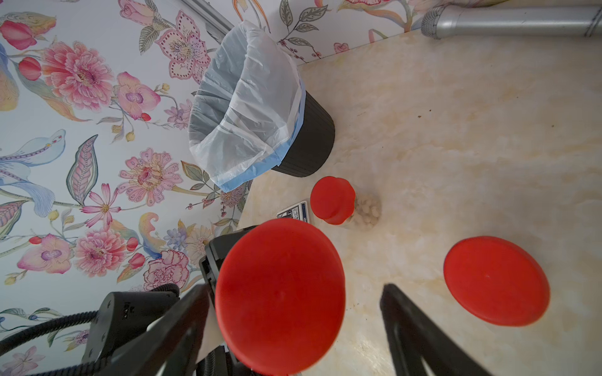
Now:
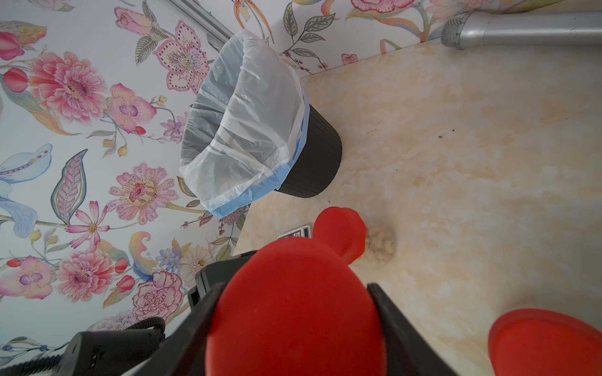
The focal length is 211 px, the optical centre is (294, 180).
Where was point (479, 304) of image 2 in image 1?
[446, 250]
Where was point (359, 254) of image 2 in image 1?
[349, 215]
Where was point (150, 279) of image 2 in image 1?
[159, 257]
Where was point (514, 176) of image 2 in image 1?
[476, 146]
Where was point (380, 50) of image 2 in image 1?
[369, 39]
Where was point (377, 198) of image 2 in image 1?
[366, 173]
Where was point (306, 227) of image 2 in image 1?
[303, 202]
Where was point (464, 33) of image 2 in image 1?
[439, 24]
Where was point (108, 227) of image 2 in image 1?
[119, 208]
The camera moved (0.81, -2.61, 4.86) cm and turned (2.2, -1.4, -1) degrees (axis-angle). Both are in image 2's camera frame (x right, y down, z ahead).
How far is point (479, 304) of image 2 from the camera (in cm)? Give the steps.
Same point in image 1: (446, 250)
Lens distortion: small, but non-square pixels can throw off triangulation
Estimated depth ≈ 25.2 cm
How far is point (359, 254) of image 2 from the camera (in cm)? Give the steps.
Same point in image 1: (349, 215)
Lens distortion: small
Without the rotation = (349, 215) rotated by (-2.2, 1.4, 1) degrees = (354, 225)
Shift in y = 225 − 254 = -29 px
Pixels from centre = 225 − 180 = 45 px
Depth = (focal length × move down − pixels from centre × move ahead) ÷ shift = (211 × (-2.61) − 45 × 4.86) ÷ (-29) = (-550.71 − 218.7) ÷ (-29) = -769.41 ÷ (-29) = 26.5 cm
